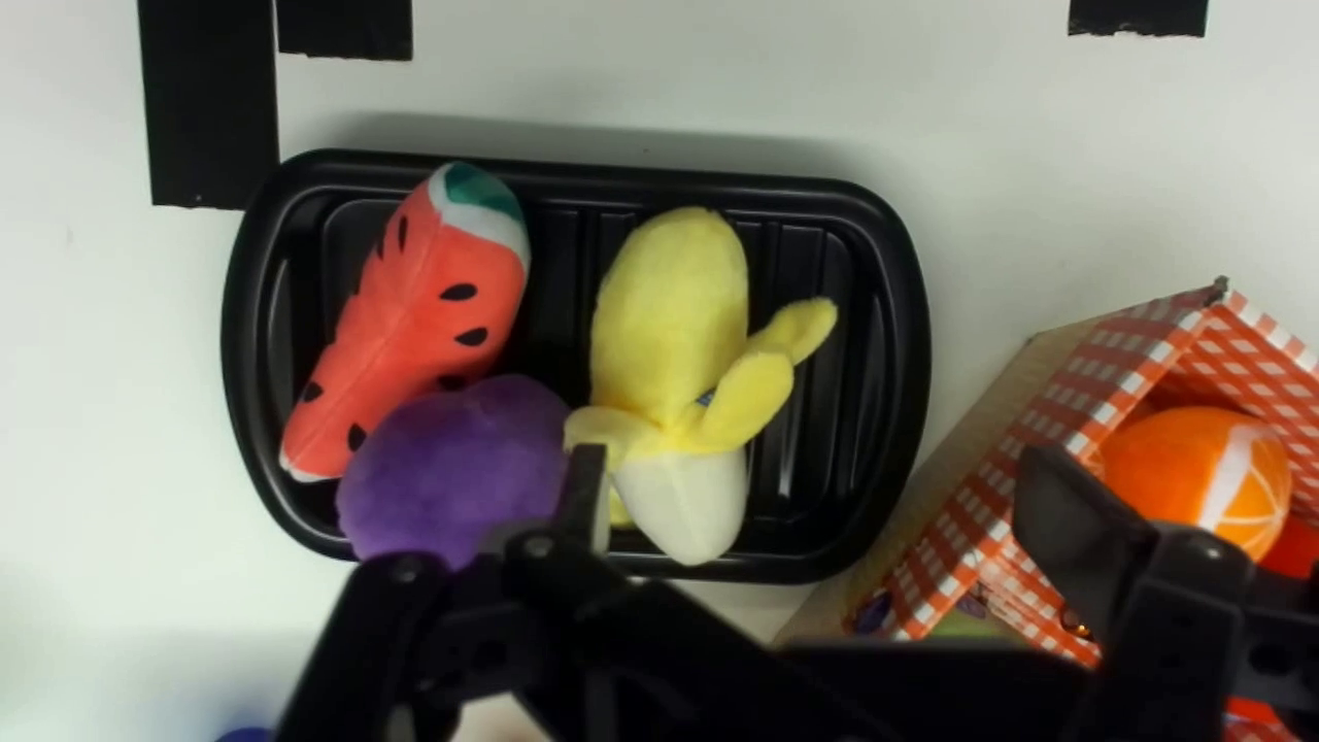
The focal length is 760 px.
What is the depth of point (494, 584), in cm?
11.3
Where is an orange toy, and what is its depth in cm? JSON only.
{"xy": [1201, 473], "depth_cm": 21.8}
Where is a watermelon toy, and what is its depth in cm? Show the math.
Location: (432, 321)
Endpoints: (345, 303), (483, 370)
Size in pixels = √((483 − 345)² + (370 − 303)²) = 153 px
Real size ≈ 5.1 cm
Depth = focal length × real size ÷ size in pixels = 760 × 5.1 ÷ 153 = 25.3 cm
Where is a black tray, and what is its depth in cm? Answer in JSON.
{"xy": [911, 309], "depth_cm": 26.9}
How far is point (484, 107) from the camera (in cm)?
28.9
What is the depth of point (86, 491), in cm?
32.1
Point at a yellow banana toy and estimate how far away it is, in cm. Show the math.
Location: (674, 321)
Endpoints: (591, 337), (770, 421)
Size in pixels = √((770 − 591)² + (421 − 337)²) = 198 px
Real size ≈ 6.7 cm
Depth = focal length × real size ÷ size in pixels = 760 × 6.7 ÷ 198 = 25.7 cm
